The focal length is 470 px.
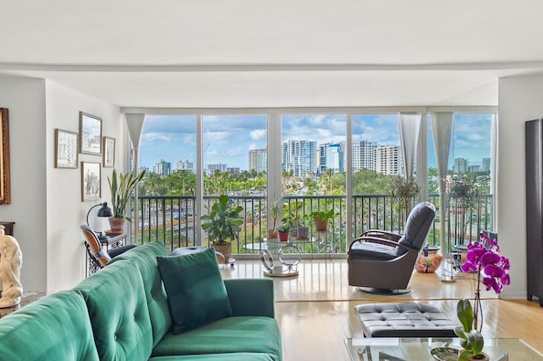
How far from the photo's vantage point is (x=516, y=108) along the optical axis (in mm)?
4962

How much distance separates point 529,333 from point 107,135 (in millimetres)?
5552

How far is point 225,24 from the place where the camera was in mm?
3298

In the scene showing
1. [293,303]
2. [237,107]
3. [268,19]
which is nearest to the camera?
[268,19]

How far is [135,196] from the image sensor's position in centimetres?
730

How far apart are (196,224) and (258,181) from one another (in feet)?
3.83

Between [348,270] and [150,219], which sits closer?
[348,270]

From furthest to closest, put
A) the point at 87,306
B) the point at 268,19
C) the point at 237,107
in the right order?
the point at 237,107 > the point at 268,19 > the point at 87,306

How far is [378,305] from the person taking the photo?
3582mm

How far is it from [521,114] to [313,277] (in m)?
3.07

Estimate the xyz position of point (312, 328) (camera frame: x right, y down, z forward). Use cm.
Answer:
(35, 128, 406)

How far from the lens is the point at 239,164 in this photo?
737 centimetres

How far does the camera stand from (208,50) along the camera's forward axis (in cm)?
400

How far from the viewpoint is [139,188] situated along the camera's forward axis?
733 cm

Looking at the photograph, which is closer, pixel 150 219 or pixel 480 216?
pixel 480 216

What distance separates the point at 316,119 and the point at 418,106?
156 cm

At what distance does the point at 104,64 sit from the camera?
4.49 meters

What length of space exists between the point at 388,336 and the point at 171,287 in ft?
4.52

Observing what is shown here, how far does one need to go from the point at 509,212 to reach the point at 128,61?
4.18 meters

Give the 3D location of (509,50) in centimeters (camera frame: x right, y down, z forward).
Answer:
(206, -112, 405)

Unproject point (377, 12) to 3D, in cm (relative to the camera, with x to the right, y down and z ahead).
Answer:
(69, -110, 307)

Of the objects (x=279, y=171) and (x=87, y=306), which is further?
(x=279, y=171)

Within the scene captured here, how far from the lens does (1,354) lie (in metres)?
1.25
